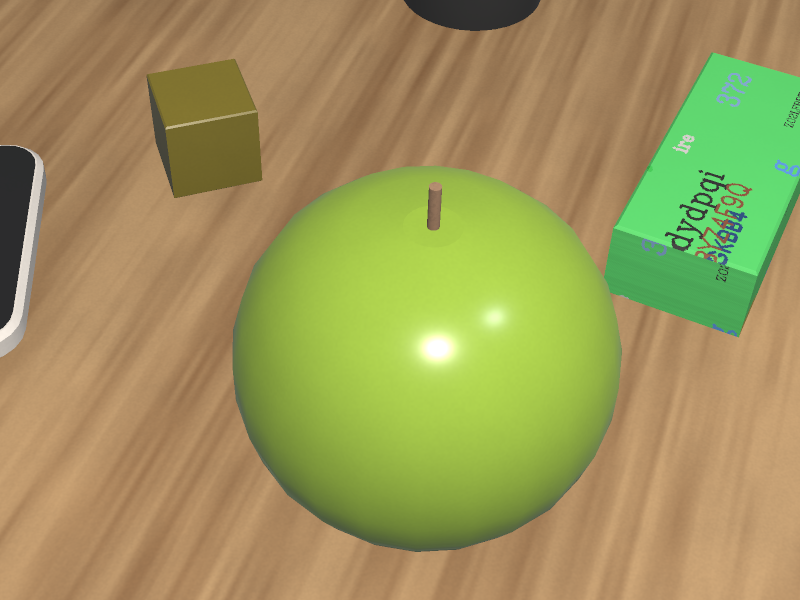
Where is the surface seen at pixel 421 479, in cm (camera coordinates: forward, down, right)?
(25.0, 3.4, 0.4)

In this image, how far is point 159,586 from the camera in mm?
288

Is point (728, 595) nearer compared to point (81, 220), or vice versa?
point (728, 595)

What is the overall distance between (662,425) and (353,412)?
0.340 feet

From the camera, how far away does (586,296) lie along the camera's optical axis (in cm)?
26.2

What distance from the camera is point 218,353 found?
335 mm

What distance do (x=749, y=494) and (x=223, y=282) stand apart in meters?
0.143

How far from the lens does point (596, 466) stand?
313mm

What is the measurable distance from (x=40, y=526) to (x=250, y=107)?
0.128m

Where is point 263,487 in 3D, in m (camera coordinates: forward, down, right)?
(0.307, 0.043, -0.031)

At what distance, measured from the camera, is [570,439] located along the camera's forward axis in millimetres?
259

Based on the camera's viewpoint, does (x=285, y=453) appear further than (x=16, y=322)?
No

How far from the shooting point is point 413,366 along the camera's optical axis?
9.64 inches

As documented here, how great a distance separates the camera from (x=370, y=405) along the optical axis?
0.808 ft

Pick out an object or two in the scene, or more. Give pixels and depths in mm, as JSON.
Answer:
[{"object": "box", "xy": [713, 198], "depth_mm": 344}]

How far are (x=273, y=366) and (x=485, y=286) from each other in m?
0.044

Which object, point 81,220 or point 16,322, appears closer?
point 16,322

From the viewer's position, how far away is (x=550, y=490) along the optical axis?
0.868 ft
